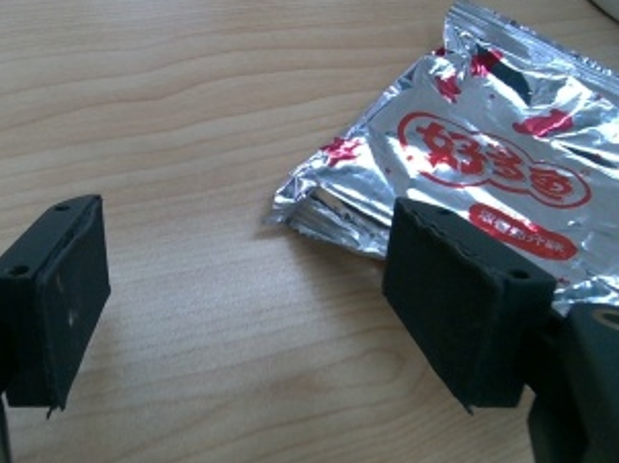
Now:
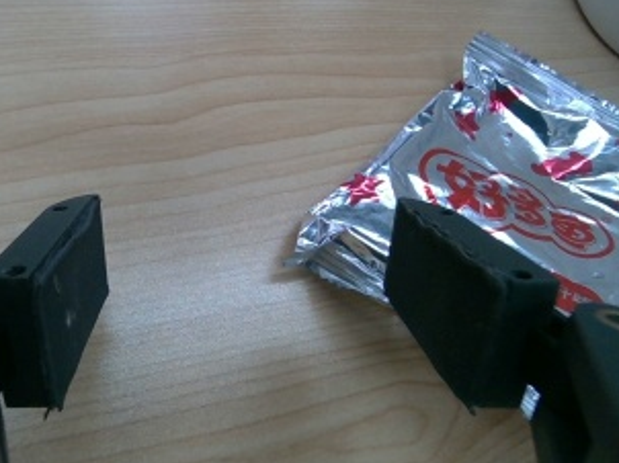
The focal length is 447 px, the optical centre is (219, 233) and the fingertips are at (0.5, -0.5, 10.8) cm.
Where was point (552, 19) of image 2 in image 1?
out of view
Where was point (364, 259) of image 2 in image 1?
[339, 212]
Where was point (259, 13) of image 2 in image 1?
out of view
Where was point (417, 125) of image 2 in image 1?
[396, 91]
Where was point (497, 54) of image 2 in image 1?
[477, 19]
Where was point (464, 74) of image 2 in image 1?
[445, 41]
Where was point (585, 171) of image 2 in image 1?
[566, 127]
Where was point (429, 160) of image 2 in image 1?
[408, 123]
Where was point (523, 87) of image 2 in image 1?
[504, 49]
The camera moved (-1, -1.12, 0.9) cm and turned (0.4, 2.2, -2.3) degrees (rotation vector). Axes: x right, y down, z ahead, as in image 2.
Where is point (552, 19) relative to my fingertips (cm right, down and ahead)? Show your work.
Match in image 1: out of view, so can't triangulate
Depth by eye ≈ 25.0 cm
Right of the camera ≈ 18.9 cm
Down from the camera ≈ -12.2 cm
Offset = (right, down, depth) - fingertips = (18.9, -12.2, 25.0) - (0.5, -0.5, 10.8) = (18.4, -11.7, 14.2) cm
Is that point where the fingertips would close? no
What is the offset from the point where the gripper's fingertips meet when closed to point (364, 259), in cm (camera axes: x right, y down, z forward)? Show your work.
Match in image 1: (339, 212)
Lens distortion: small
Corrected for the turn = (339, 212) rotated by (-0.4, -2.2, 2.3) degrees = (321, 220)
Parallax in x = 321 - 364 = -43 px
Pixels from centre = 321 - 219 = 102 px
Depth = (focal length · move right - pixels from centre · move ahead) / parallax = (447 · (-1) - 102 · 0.9) / (-43) = (-447 - 91.8) / (-43) = -538.8 / (-43) = 12.5 cm
Right of the camera = (x - centre x) · depth / focal length = (364 - 219) · 12.5 / 447 = 4.1 cm
Down from the camera = (y - centre y) · depth / focal length = (259 - 233) · 12.5 / 447 = 0.7 cm
Offset = (right, down, depth) - fingertips = (4.1, 0.7, 12.5) - (0.5, -0.5, 10.8) = (3.6, 1.2, 1.7) cm
Is that point where the fingertips would close? maybe
